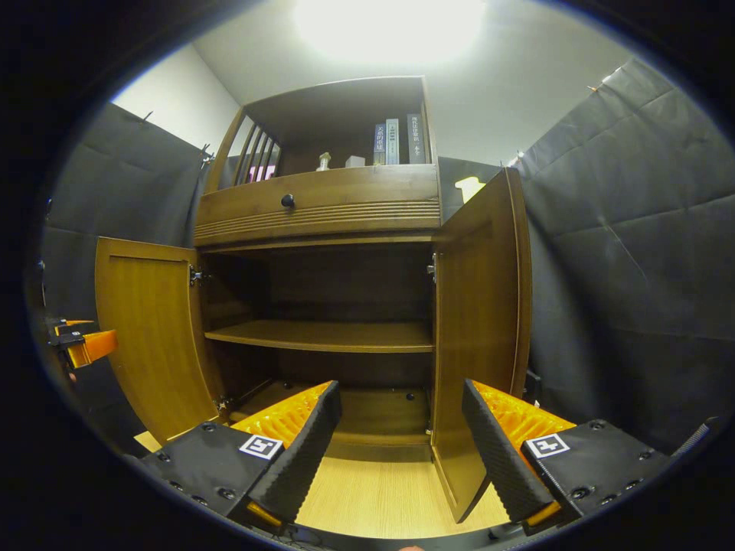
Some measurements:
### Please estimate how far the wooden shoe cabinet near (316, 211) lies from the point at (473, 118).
1.363 m

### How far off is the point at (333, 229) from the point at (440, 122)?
1.347 m

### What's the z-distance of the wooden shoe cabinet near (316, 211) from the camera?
0.462 m

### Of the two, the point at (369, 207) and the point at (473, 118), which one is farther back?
the point at (473, 118)

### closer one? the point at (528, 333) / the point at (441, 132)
the point at (528, 333)

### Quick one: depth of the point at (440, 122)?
1.215 m

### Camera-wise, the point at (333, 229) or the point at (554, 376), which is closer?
the point at (333, 229)

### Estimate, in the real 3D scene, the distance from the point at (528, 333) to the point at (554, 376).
1.059 m

